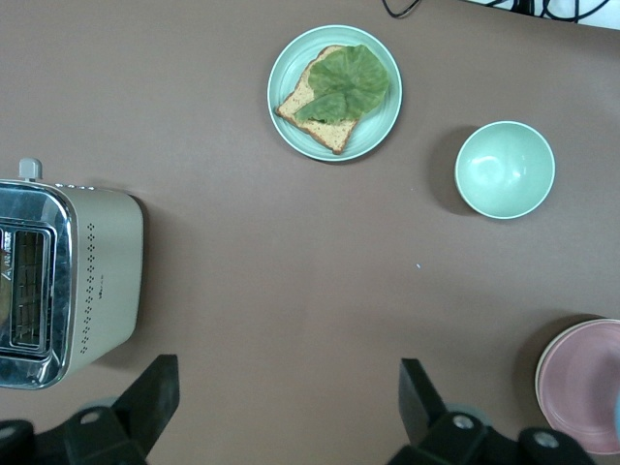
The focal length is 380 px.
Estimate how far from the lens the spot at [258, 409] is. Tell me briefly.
The range from the camera to the spot at [258, 409] is 0.613 m.
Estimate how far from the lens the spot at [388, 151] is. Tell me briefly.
The range from the camera to the spot at [388, 151] is 0.578 m.
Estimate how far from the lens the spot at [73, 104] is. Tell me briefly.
The range from the camera to the spot at [73, 104] is 0.604 m.
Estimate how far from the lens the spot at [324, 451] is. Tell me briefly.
The range from the camera to the spot at [324, 451] is 0.610 m.
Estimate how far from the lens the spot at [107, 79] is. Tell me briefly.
The range from the camera to the spot at [107, 79] is 0.598 m.
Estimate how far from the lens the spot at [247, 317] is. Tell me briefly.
The range from the camera to the spot at [247, 317] is 0.606 m.
